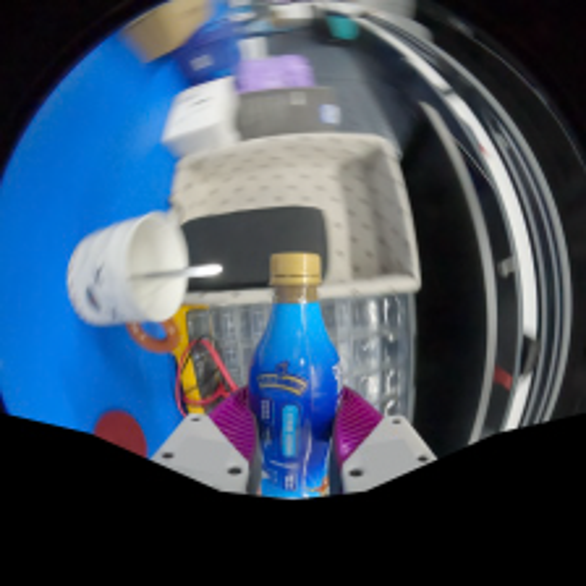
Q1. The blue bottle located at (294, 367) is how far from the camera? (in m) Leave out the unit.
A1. 0.099

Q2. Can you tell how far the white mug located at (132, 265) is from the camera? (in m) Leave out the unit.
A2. 0.155

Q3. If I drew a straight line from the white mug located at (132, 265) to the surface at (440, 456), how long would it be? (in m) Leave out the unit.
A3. 0.553

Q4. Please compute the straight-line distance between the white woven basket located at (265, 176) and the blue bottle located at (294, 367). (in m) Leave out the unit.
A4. 0.372

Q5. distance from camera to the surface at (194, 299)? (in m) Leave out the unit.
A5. 0.286

